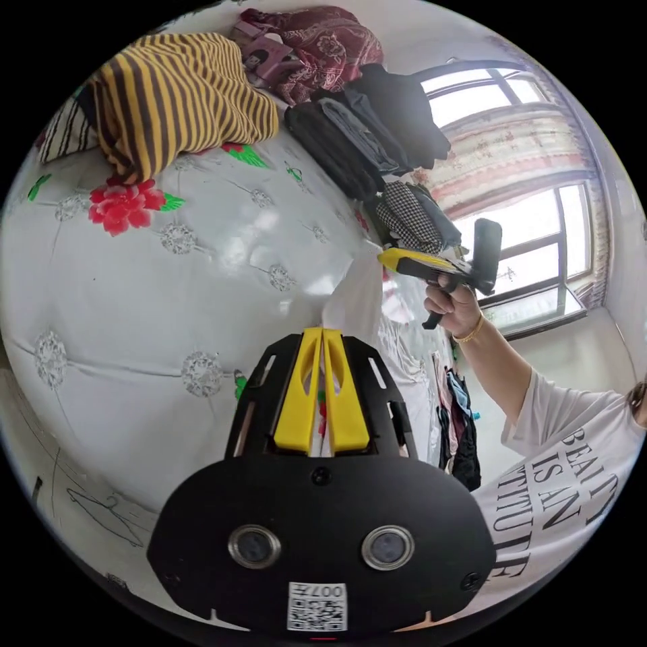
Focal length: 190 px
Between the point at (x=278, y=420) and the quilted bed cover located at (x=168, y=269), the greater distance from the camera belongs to the quilted bed cover located at (x=168, y=269).
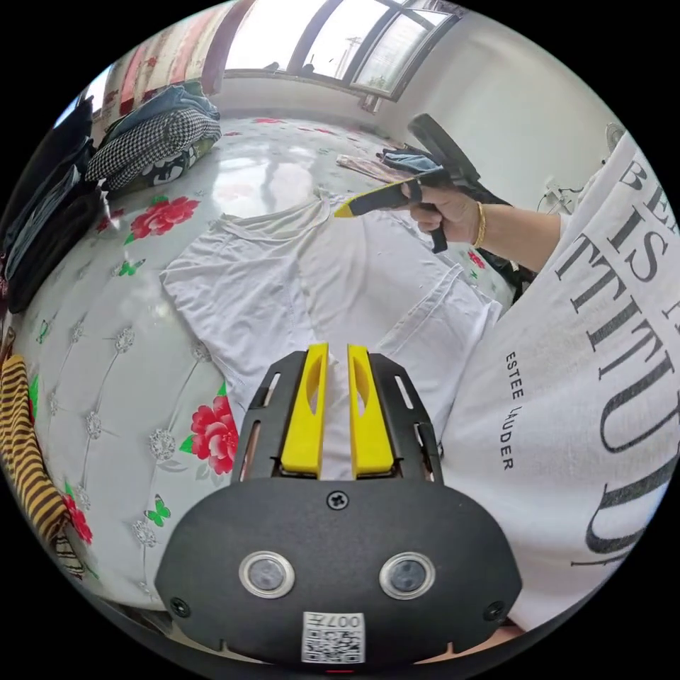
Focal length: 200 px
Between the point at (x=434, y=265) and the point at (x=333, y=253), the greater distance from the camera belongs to the point at (x=434, y=265).
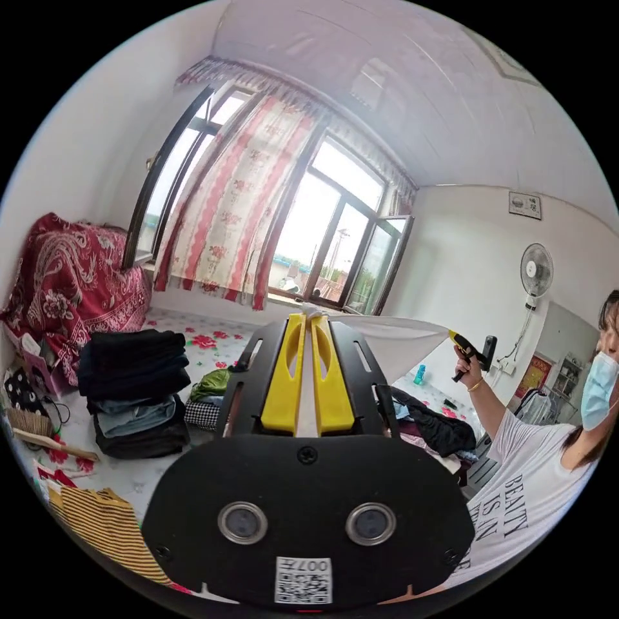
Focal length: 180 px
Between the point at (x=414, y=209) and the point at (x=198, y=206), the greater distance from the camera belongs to the point at (x=414, y=209).
